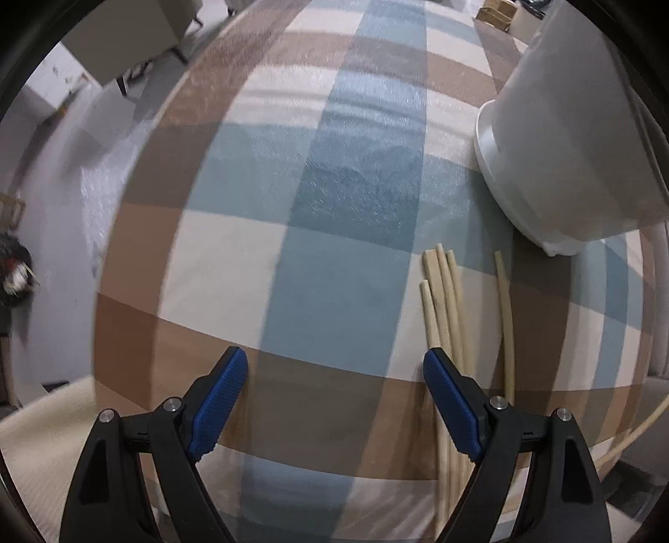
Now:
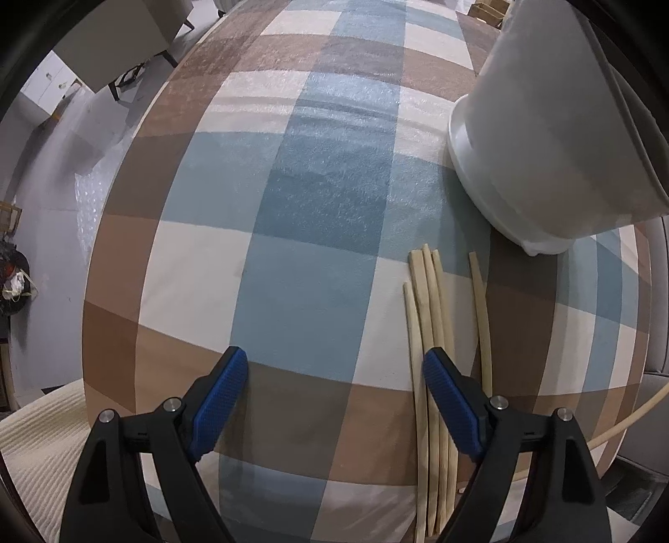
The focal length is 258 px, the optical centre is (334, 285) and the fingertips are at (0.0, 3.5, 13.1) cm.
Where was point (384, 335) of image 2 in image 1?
[415, 331]
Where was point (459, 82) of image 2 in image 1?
[479, 88]
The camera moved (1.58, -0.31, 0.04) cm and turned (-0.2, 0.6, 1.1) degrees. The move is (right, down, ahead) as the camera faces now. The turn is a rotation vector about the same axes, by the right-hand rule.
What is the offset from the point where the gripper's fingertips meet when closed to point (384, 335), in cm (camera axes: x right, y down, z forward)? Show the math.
Same point in image 1: (415, 331)
Lens distortion: too large to triangulate
Depth by eye ≈ 12.1 cm
Right of the camera = (x − centre x) × depth ÷ focal length = (384 − 334) × 12.1 ÷ 258 = 2.3 cm
Down from the camera = (y − centre y) × depth ÷ focal length = (335 − 285) × 12.1 ÷ 258 = 2.3 cm
From the fingertips = (right, down, depth) − fingertips = (2.3, 2.3, 12.1) − (0.0, 3.5, 13.1) = (2.3, -1.2, -1.0) cm
Between the fingers? maybe
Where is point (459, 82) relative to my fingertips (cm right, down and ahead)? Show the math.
Same point in image 1: (479, 88)
Lens distortion: too large to triangulate
Depth by eye ≈ 13.6 cm
Right of the camera ≈ 9.8 cm
Down from the camera ≈ -15.8 cm
From the fingertips = (right, down, depth) − fingertips = (9.8, -15.8, 13.6) − (0.0, 3.5, 13.1) = (9.8, -19.3, 0.5) cm
Between the fingers? no
